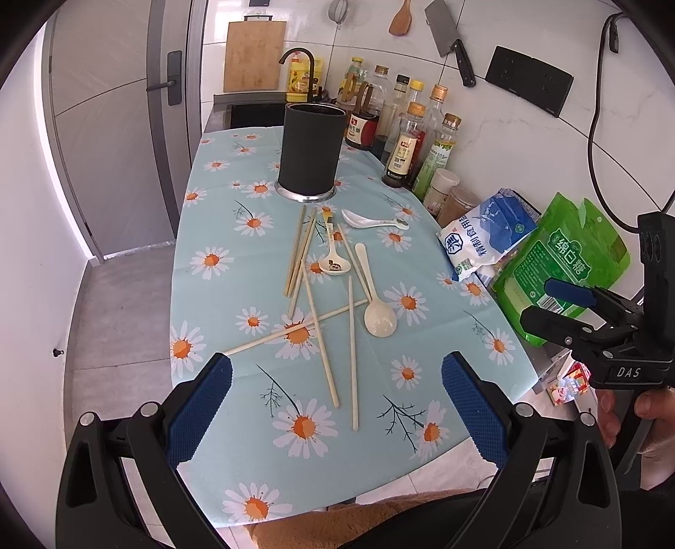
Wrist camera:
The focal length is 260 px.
The image puts the spot at 321,220 at a depth of 430 mm.
Going straight from the spot at 430,276 to the spot at 243,467 covers 358 mm.
Measured from the camera, the spot at 379,159 is 644 mm away.
